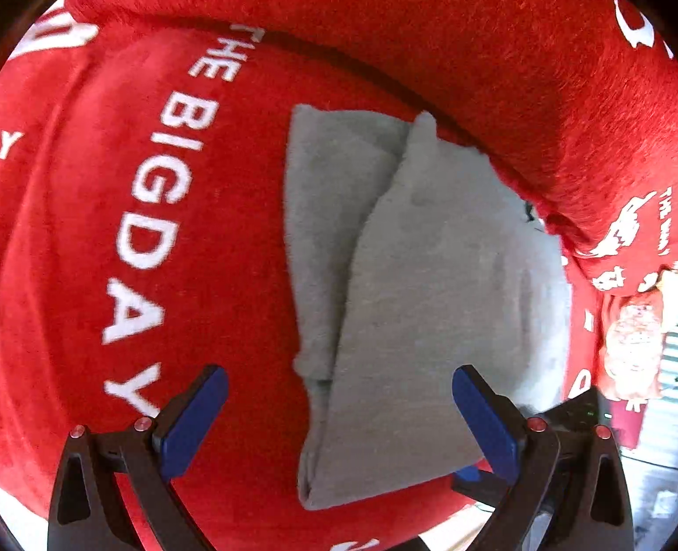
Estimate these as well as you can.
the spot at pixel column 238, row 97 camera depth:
12.9 cm.
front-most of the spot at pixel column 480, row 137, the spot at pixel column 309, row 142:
The spot at pixel column 309, row 142.
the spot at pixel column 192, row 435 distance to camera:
7.1 cm.
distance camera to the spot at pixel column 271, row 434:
11.8 cm.
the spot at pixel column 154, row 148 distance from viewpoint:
10.6 cm.
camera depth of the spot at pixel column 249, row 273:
12.4 cm.
